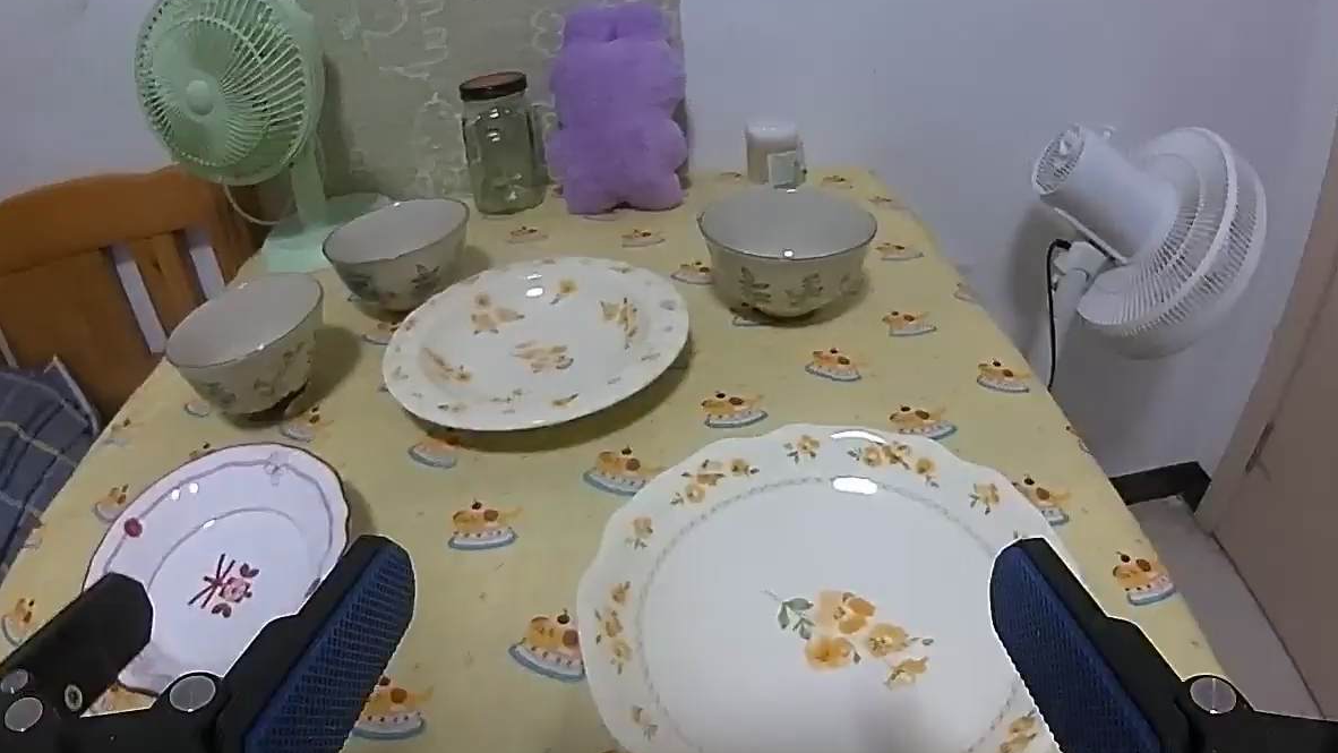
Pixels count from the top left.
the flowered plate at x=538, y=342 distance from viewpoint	49.0 centimeters
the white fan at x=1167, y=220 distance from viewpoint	63.4 centimeters
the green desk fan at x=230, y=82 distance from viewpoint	47.6 centimeters
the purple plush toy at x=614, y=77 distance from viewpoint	64.7 centimeters
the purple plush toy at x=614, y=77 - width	12.3 centimeters
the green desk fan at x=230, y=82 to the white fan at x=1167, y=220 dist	94.0 centimeters
